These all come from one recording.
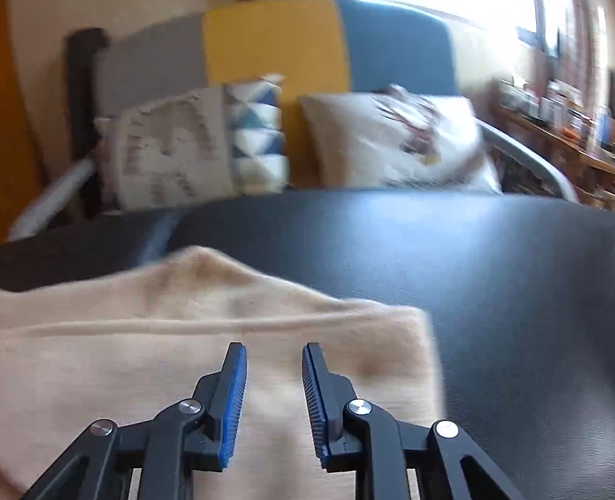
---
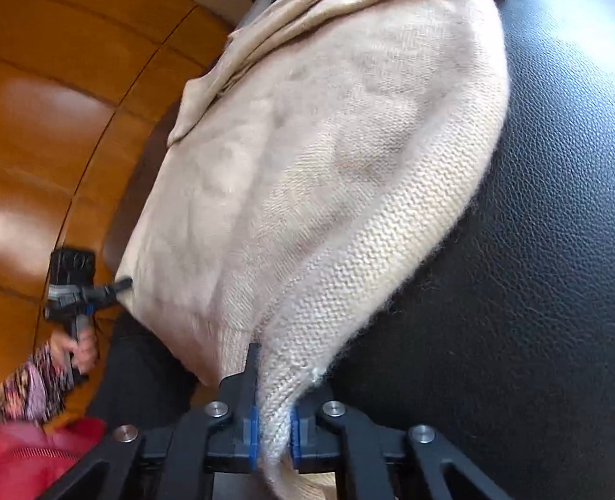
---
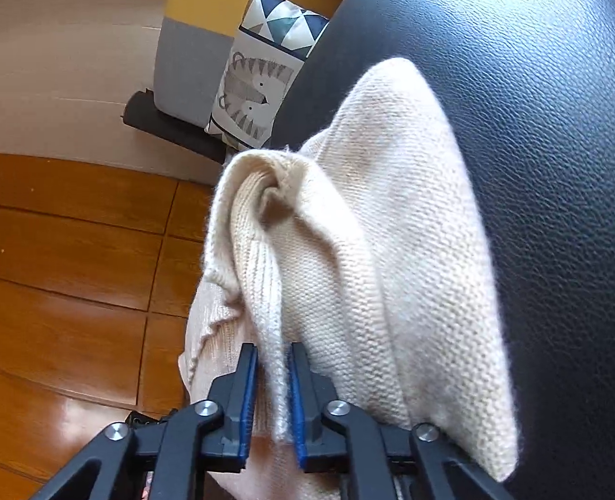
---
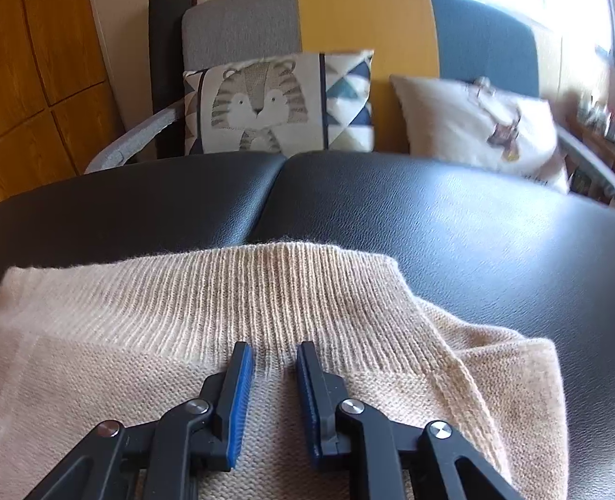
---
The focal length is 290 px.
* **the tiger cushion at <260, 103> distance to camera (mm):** 645
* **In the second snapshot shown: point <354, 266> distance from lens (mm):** 84
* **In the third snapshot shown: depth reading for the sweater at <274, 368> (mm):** 99
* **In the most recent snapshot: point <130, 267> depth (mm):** 160
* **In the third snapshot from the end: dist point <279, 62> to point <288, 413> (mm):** 285
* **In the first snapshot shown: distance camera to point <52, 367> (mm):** 109
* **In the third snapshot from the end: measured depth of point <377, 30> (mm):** 152
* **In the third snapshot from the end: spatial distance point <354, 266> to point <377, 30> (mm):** 170
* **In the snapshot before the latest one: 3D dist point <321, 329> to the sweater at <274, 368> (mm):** 22
